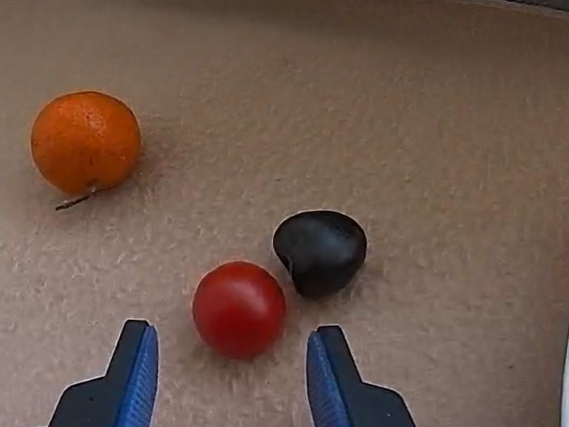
Input: From the camera, how far is the red tomato located at (239, 307) in m?
Output: 0.14 metres or so.
Input: How about the red tomato located at (239, 307), does it exceed 0.04 metres across? Return a boolean.
Output: False
